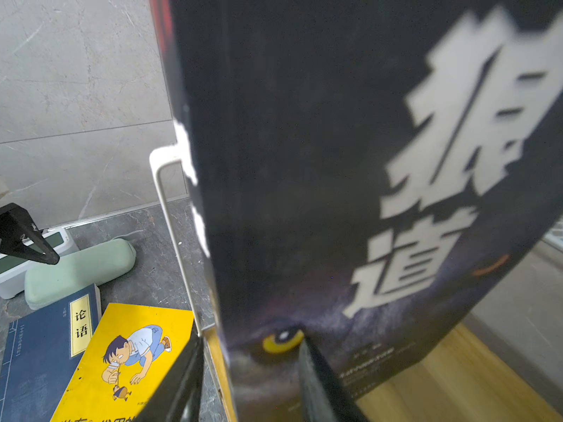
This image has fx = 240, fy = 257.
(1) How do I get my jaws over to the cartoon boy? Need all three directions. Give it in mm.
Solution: Left 160 mm, then down 247 mm, then forward 174 mm
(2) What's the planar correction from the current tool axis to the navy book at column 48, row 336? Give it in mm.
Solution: Left 313 mm, then down 244 mm
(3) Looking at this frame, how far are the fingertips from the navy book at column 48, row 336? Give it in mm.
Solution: 441 mm
